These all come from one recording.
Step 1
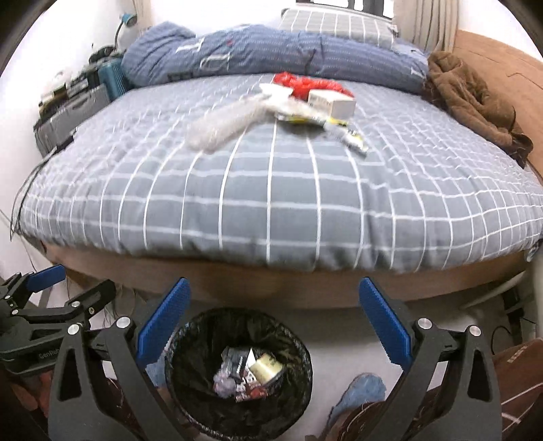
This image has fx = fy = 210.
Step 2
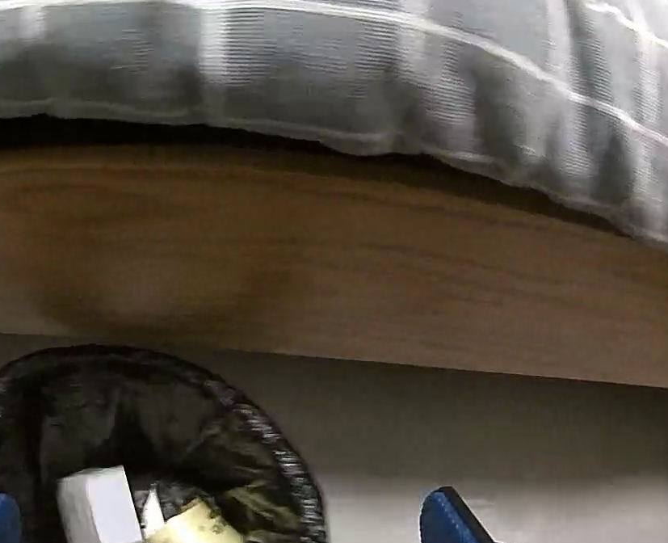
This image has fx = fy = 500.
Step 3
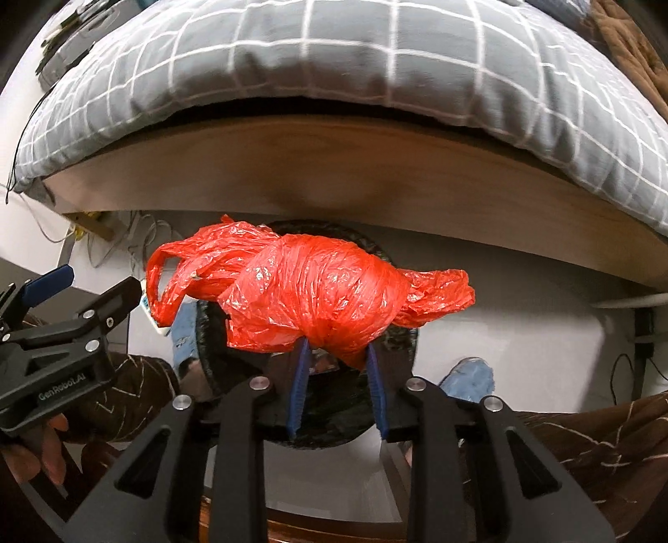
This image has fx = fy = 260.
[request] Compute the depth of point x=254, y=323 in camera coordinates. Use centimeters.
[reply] 10.4 cm
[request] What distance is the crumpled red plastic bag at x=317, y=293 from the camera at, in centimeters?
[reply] 10.4 cm
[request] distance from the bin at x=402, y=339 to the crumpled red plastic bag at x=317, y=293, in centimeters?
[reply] 23.1 cm
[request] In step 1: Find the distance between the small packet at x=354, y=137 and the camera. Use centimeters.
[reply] 25.6 cm
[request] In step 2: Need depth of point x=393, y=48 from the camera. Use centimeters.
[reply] 11.9 cm
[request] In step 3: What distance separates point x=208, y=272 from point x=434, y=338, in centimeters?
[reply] 50.3 cm
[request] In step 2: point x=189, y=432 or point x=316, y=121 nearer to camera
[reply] Point x=316, y=121
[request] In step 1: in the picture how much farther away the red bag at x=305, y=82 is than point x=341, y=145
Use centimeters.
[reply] 13.5 cm
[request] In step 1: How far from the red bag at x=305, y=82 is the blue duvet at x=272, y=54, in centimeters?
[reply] 47.8 cm
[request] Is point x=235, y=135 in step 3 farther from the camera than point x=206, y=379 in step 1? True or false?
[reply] False
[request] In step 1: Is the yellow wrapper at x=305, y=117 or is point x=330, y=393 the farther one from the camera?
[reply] Point x=330, y=393
